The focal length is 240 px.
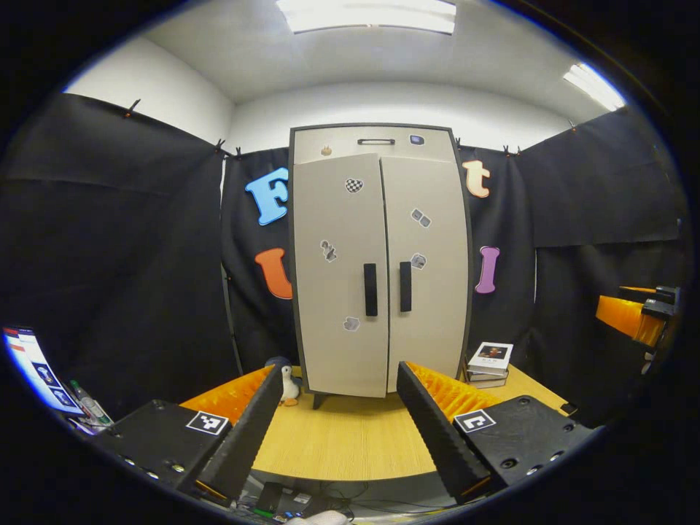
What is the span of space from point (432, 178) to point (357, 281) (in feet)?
1.277

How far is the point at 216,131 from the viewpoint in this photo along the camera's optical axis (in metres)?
1.473

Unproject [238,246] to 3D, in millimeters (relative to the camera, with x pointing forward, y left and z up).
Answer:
(1246, 647, 110)

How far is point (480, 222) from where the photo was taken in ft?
3.974

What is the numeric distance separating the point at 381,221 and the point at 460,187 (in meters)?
0.299

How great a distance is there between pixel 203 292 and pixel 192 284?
3.76 inches

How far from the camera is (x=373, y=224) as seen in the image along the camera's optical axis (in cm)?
56.3

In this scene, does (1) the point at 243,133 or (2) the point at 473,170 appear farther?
(1) the point at 243,133

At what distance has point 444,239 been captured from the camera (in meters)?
0.606

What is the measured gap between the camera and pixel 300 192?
0.627 metres

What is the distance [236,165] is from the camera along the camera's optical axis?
1213mm

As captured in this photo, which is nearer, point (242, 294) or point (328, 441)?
point (328, 441)

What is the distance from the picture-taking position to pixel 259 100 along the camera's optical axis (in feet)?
5.374

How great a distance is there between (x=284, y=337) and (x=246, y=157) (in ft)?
4.244

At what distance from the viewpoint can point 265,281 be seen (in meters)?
1.265

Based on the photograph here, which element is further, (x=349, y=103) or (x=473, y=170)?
(x=349, y=103)

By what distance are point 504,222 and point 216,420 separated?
1553 millimetres

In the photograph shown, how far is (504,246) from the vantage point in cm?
118.3

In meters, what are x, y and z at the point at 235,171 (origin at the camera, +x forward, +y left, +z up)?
(1.213, 0.700, 0.639)

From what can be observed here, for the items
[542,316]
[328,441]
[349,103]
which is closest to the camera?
[328,441]

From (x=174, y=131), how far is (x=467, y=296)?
1441 mm

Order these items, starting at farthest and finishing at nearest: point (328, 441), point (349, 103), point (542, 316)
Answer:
point (349, 103), point (542, 316), point (328, 441)

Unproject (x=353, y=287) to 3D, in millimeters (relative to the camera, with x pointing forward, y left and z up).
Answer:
(594, -9, -73)
